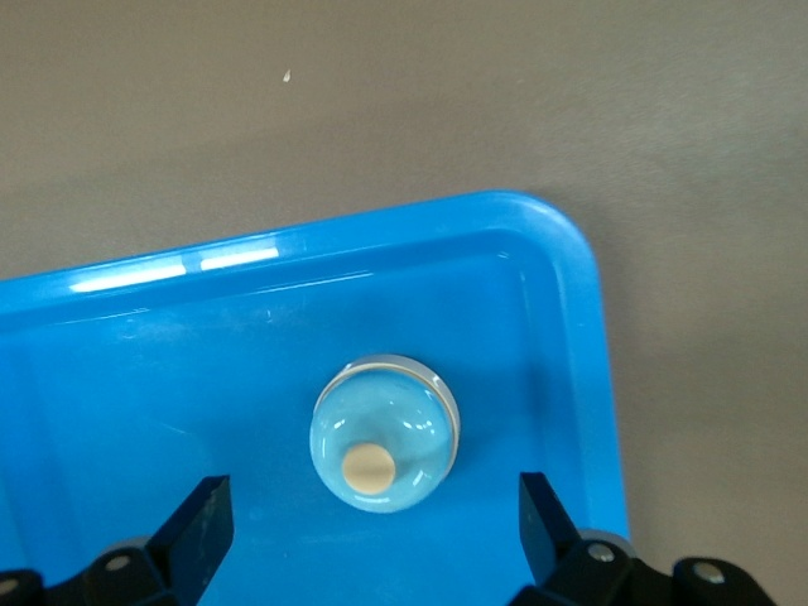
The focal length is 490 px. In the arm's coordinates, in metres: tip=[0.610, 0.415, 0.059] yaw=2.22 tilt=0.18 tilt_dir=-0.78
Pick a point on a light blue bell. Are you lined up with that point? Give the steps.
Light blue bell: at (383, 434)
Where the gripper would land: (385, 461)
Error right in the picture: about -0.002 m
Error up in the picture: about 0.008 m
Picture right, in the arm's axes = (cos(yaw), sin(yaw)) = (cos(2.22), sin(2.22)) = (-0.605, 0.797)
Picture up, in the arm's axes = (-sin(yaw), cos(yaw)) = (-0.797, -0.605)
Move = error right * picture right + error up * picture up = -0.002 * (-0.605, 0.797) + 0.008 * (-0.797, -0.605) = (-0.005, -0.006) m
Target = tip + move = (0.610, 0.415) + (-0.005, -0.006) = (0.605, 0.409) m
Length of the move = sqrt((-0.005)^2 + (-0.006)^2) = 0.008 m
Lined up (within 0.02 m)? 0.008 < 0.02, so yes
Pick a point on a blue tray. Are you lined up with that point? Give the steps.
Blue tray: at (568, 316)
Where the gripper would land: (385, 461)
Error right in the picture: about 0.066 m
Error up in the picture: about 0.053 m
Picture right, in the arm's axes = (cos(yaw), sin(yaw)) = (cos(2.22), sin(2.22)) = (-0.605, 0.797)
Picture up, in the arm's axes = (-sin(yaw), cos(yaw)) = (-0.797, -0.605)
Move = error right * picture right + error up * picture up = 0.066 * (-0.605, 0.797) + 0.053 * (-0.797, -0.605) = (-0.082, 0.021) m
Target = tip + move = (0.610, 0.415) + (-0.082, 0.021) = (0.528, 0.436) m
Length of the move = sqrt((-0.082)^2 + 0.021^2) = 0.085 m
Lined up (within 0.02 m)? 0.085 >= 0.02, so no
